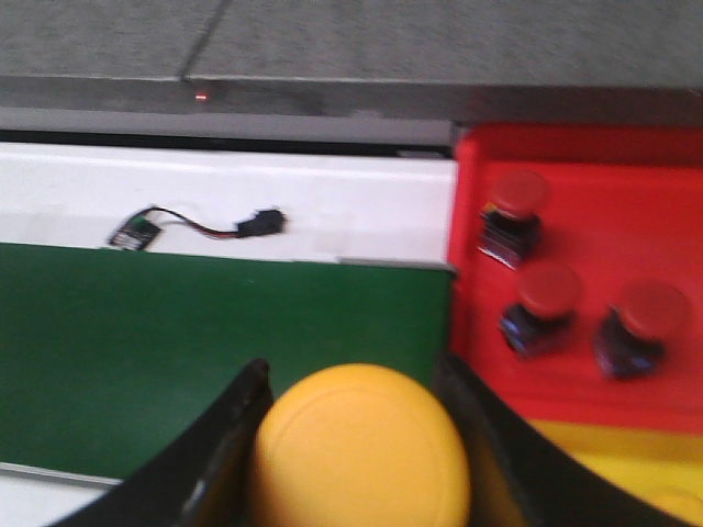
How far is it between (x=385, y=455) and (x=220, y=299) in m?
0.283

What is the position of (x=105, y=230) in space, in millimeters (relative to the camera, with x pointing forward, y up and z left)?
(488, 19, 217)

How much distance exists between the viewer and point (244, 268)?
0.363 m

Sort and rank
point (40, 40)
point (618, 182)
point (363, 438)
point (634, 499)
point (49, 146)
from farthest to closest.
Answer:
point (49, 146), point (40, 40), point (618, 182), point (363, 438), point (634, 499)

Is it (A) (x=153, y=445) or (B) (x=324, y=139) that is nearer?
(A) (x=153, y=445)

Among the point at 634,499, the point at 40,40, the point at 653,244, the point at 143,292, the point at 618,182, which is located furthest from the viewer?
the point at 40,40

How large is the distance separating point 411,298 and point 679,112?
0.784 ft

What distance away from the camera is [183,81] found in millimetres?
448

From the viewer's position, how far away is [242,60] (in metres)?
0.446

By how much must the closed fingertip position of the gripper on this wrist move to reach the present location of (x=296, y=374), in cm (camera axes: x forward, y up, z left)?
(20.3, -4.1, 3.4)

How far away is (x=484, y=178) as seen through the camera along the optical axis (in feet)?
1.514

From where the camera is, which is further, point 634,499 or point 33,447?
point 33,447

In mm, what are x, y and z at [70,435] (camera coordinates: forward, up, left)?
(320, -108, 162)

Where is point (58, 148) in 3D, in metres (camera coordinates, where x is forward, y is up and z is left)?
(0.555, 0.104, 0.294)

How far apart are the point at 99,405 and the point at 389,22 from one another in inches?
14.09

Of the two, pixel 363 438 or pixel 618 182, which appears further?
pixel 618 182

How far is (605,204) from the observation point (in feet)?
1.423

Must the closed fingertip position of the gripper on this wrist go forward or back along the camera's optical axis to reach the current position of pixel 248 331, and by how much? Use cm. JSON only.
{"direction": "forward", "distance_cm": 22.3}

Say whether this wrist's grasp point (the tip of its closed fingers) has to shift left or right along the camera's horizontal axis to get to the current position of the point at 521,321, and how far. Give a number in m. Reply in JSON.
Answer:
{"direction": "right", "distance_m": 0.108}

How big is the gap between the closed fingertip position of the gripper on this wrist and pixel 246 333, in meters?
0.233

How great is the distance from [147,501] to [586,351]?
0.358 m

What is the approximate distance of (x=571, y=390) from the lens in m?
0.358

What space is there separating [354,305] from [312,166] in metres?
0.201

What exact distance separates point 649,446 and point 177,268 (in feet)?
1.037

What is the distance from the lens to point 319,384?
0.304ft

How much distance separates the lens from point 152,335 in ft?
1.140

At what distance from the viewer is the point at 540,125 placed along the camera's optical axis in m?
0.431
